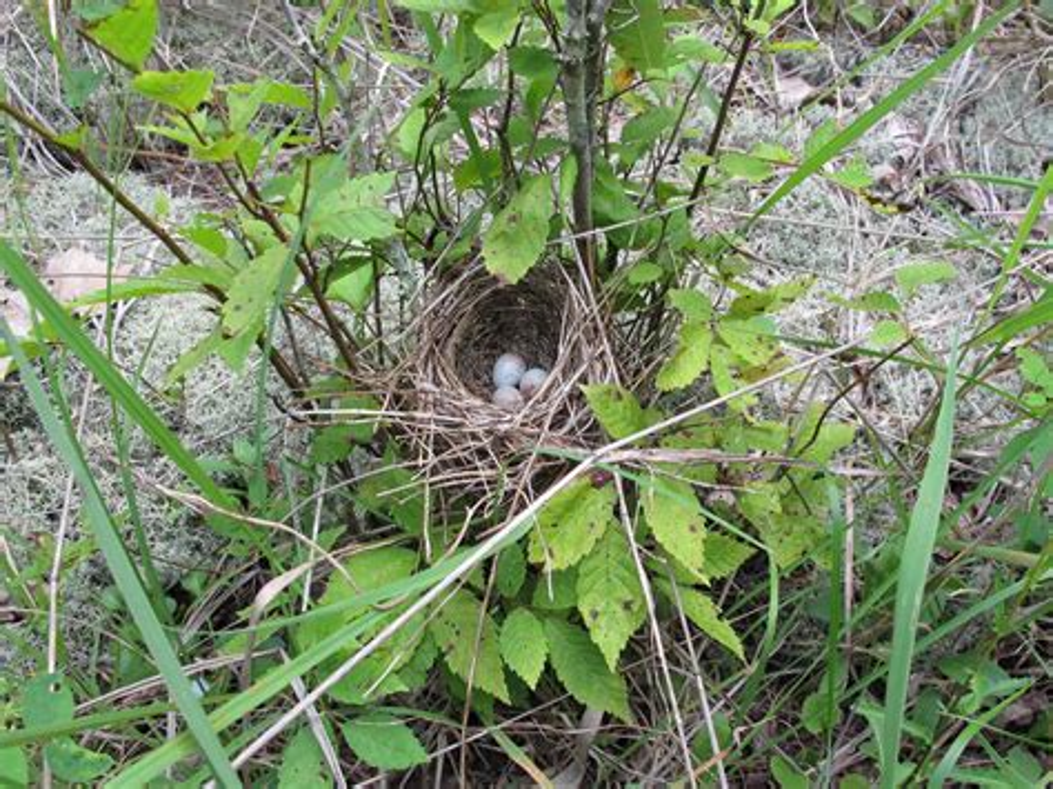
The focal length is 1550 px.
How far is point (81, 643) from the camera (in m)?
0.910
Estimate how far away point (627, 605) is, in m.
0.770
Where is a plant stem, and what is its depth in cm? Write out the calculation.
Location: (720, 118)
Opposite edges: (689, 216), (751, 32)
Apparent size = √((751 - 689)² + (216 - 32)²) = 194 px
Actual size ≈ 10.3 cm
Depth = focal length × actual size / apparent size = 1550 × 10.3 / 194 = 82.3 cm
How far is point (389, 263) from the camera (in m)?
0.865
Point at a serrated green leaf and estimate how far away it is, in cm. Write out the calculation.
Location: (612, 596)
Opposite edges: (609, 530), (614, 670)
Apparent size = √((614 - 609)² + (670 - 530)²) = 140 px
Actual size ≈ 7.0 cm
Depth = focal length × actual size / apparent size = 1550 × 7.0 / 140 = 77.5 cm
